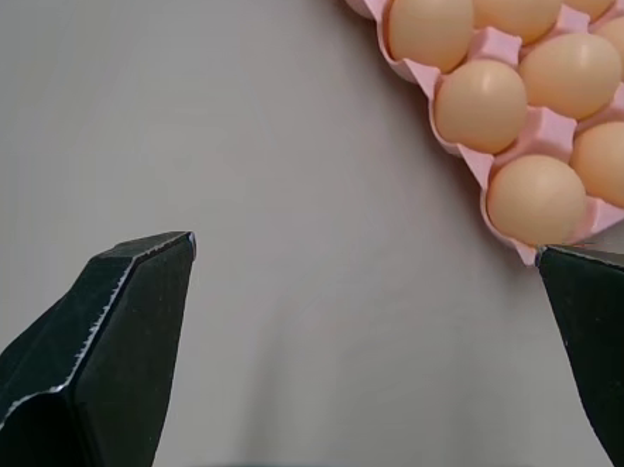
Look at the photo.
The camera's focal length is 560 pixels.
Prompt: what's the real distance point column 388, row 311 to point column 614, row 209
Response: 0.106 metres

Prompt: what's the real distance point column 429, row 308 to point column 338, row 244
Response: 0.047 metres

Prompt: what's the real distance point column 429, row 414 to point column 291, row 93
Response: 0.159 metres

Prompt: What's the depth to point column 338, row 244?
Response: 0.241 metres

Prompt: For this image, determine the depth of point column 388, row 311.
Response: 0.232 metres

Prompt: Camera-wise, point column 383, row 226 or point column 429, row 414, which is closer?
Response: point column 429, row 414

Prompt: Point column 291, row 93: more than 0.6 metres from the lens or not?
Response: no

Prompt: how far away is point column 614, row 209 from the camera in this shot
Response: 0.232 metres

